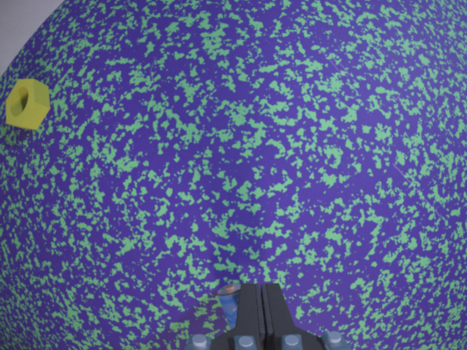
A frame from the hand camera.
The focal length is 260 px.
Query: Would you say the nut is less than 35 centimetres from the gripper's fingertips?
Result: Yes.
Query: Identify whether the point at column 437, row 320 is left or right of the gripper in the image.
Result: Right, judging by the image.
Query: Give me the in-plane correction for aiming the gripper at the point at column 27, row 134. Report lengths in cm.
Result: 16.3 centimetres to the left and 8.7 centimetres up.
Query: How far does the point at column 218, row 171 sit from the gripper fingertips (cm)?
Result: roughly 6.8 centimetres
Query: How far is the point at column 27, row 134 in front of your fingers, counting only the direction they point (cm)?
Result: 3.6 centimetres.
